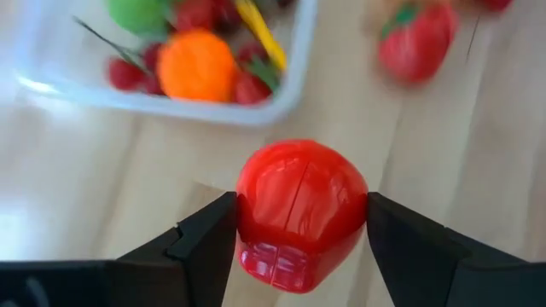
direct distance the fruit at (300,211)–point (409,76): 0.14m
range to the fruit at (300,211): 0.09m
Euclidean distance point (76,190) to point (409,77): 0.26m
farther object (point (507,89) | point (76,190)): point (76,190)
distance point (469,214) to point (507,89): 0.09m
